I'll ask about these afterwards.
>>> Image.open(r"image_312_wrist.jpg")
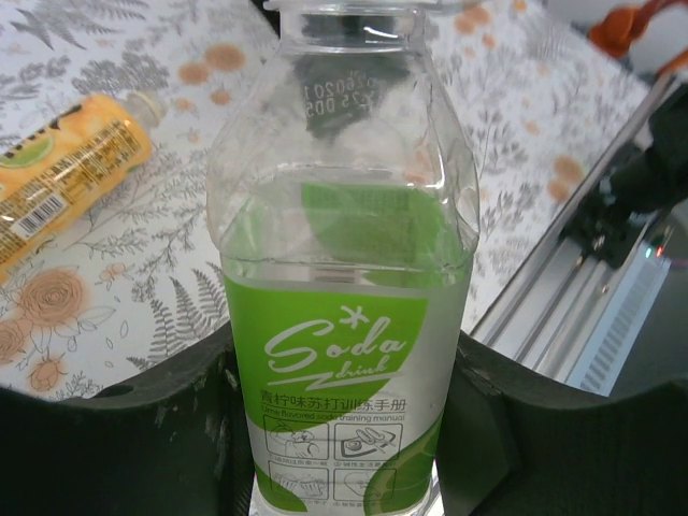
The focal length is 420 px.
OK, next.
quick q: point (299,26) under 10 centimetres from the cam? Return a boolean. True
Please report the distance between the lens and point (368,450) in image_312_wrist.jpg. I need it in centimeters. 9.6
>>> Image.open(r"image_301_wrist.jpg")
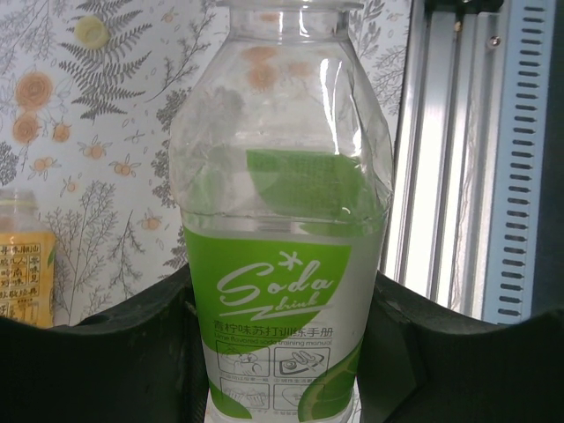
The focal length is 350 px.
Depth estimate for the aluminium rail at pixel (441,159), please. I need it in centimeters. 31.9
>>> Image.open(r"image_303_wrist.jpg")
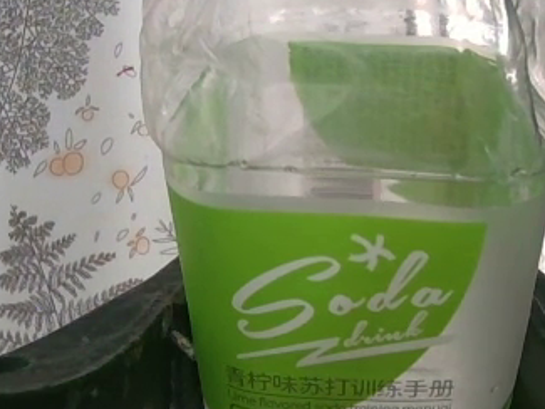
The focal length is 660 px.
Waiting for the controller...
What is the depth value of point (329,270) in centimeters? 8.1
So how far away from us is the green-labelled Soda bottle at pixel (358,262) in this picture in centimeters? 8.0
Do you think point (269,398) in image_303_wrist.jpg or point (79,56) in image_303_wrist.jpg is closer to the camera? point (269,398) in image_303_wrist.jpg
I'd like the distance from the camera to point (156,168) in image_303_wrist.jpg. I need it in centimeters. 32.9
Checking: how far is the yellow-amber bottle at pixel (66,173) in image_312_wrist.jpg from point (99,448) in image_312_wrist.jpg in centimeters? 30.5
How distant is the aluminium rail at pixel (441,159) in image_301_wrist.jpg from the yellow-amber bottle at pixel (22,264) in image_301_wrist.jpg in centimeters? 37.9
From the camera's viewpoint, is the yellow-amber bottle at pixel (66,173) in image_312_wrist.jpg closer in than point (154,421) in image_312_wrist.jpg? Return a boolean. False
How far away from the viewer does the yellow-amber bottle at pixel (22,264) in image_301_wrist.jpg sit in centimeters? 28.6
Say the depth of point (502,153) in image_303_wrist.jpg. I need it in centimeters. 7.4
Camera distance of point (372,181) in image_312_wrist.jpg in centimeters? 7.4
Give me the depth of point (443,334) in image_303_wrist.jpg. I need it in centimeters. 8.4
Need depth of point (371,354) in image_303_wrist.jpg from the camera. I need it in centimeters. 8.7
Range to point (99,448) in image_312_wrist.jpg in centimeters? 4.8
